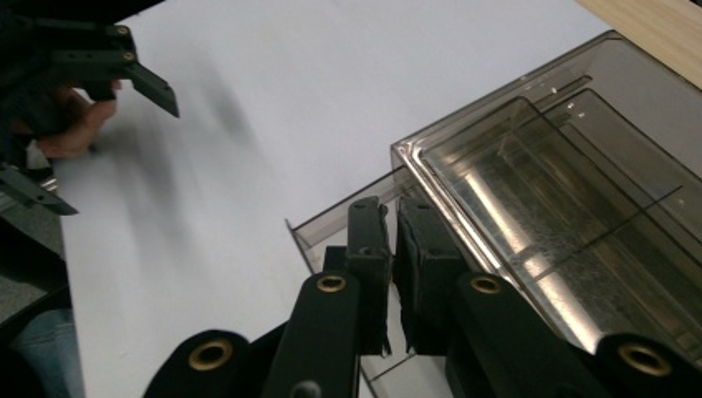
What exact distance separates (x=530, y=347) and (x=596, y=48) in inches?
8.05

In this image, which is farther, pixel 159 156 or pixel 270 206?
pixel 159 156

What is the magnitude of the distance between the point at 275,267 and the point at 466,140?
0.163 m

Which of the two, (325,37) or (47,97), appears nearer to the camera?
(47,97)

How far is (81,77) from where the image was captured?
0.826 ft

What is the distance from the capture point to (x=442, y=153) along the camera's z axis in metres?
0.179

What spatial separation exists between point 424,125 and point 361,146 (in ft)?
0.179

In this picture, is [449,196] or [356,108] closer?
[449,196]

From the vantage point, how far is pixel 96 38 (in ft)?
0.836

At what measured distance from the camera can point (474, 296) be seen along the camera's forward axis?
0.066 m

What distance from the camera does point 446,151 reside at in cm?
18.0

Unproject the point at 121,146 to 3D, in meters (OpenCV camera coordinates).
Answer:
(-0.218, -0.051, 0.342)

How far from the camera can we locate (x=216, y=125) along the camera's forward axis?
333 mm

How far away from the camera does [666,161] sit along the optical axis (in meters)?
0.190

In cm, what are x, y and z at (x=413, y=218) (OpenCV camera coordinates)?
(1.6, 0.5, 9.3)

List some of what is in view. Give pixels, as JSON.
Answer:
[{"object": "thin clear panel", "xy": [331, 224]}, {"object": "box", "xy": [562, 206]}]

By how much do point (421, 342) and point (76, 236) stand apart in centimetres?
34.1

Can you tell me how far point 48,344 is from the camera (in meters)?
0.396
